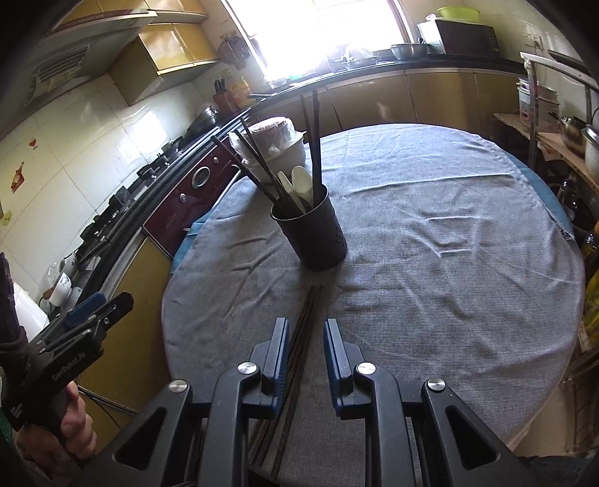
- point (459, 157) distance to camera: 38.2 centimetres.
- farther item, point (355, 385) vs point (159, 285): Point (159, 285).
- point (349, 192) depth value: 43.5 centimetres.
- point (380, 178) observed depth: 43.1 centimetres.
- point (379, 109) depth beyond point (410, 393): 89.5 centimetres.
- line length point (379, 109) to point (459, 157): 82.1 centimetres.
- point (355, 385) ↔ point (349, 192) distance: 41.1 centimetres.
